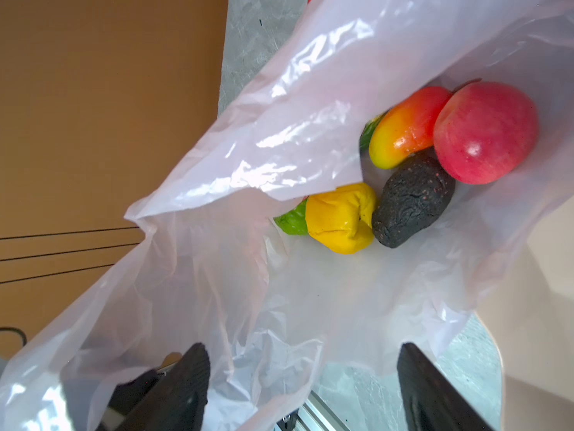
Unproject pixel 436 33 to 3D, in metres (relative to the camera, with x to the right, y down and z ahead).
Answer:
(0.042, -0.048, 0.069)

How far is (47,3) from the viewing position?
1.323 ft

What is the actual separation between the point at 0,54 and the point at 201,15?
31.4cm

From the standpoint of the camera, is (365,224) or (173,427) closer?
(173,427)

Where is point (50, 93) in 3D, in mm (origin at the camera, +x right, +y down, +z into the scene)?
(-370, -180, 435)

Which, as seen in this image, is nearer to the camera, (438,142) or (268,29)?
(438,142)

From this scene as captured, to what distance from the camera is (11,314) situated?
19.65 inches

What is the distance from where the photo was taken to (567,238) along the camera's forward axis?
0.482ft

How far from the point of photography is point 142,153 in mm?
542

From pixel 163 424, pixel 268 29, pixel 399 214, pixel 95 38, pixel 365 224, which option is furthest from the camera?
pixel 95 38

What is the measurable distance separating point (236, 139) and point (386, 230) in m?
0.174

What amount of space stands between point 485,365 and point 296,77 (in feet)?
0.876

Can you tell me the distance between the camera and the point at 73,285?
0.545m

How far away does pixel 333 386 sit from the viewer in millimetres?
347

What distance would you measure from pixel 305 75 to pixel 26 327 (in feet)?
2.254

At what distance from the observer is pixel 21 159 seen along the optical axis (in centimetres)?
44.1

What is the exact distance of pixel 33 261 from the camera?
0.494m

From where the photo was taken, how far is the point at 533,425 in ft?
0.500

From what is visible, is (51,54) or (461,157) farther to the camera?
(51,54)

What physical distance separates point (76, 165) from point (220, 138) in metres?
0.512

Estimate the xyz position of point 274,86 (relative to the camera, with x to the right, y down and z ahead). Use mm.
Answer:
(-4, -42, 90)

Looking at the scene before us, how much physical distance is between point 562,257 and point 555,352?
0.059 metres

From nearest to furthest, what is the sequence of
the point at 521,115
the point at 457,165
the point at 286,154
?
the point at 286,154 < the point at 521,115 < the point at 457,165
